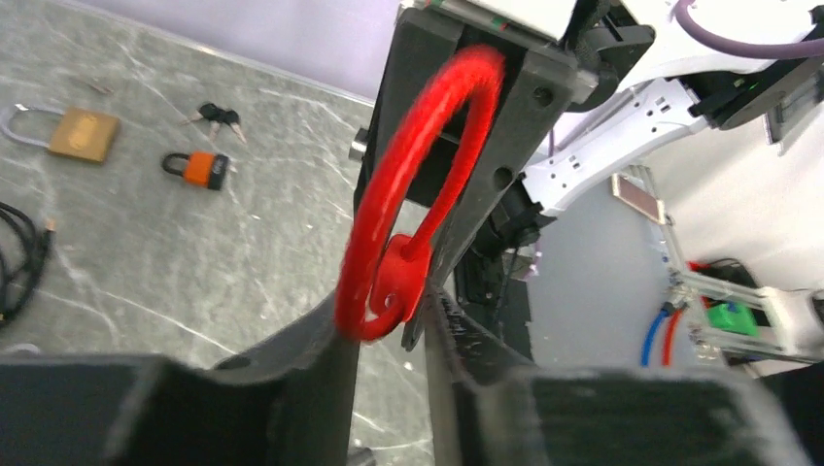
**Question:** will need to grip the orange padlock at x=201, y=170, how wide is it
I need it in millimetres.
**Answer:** I'd put it at 42 millimetres.

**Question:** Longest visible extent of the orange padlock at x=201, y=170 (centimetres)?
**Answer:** 7.8 centimetres, roughly.

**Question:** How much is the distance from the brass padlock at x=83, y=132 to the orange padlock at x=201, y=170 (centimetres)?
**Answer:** They're about 12.8 centimetres apart.

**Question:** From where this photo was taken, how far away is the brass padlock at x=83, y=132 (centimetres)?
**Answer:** Around 46.5 centimetres.

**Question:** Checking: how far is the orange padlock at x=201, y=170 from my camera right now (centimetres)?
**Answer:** Close to 50.1 centimetres.

